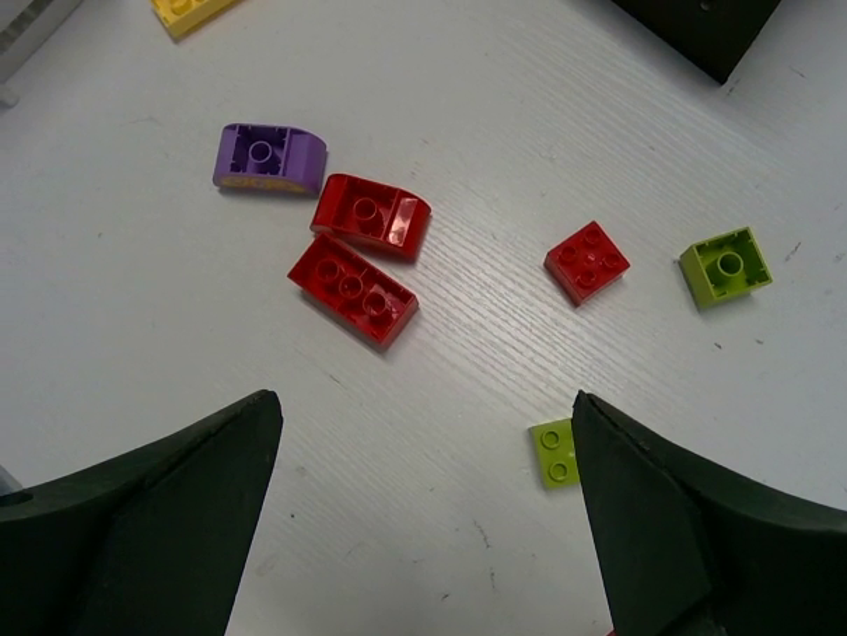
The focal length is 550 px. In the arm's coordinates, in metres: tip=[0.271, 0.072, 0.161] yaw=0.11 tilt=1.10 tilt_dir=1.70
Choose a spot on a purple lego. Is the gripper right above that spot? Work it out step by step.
Purple lego: at (259, 157)
Where the gripper would land: (450, 433)
Error right in the picture ≈ -0.110 m
Error up in the picture ≈ 0.157 m
Picture right, in the arm's axes = (cos(yaw), sin(yaw)) = (cos(0.11), sin(0.11)) = (0.994, 0.110)
Picture up, in the arm's axes = (-sin(yaw), cos(yaw)) = (-0.110, 0.994)
Move = error right * picture right + error up * picture up = -0.110 * (0.994, 0.110) + 0.157 * (-0.110, 0.994) = (-0.127, 0.144) m
Goal = tip + move = (0.271, 0.072) + (-0.127, 0.144) = (0.144, 0.216) m
Length of the move = sqrt((-0.127)^2 + 0.144^2) = 0.192 m
Lined up (within 0.02 m)? 0.192 >= 0.02, so no
